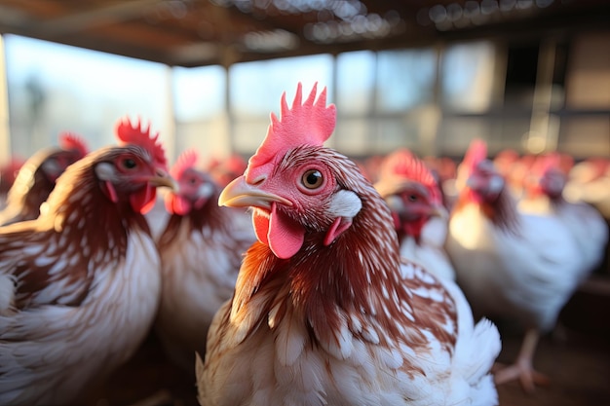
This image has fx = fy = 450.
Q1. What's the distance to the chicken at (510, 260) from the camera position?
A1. 0.669 m

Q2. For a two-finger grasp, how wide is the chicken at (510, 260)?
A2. 0.187 m

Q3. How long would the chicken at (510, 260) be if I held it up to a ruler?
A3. 0.380 m

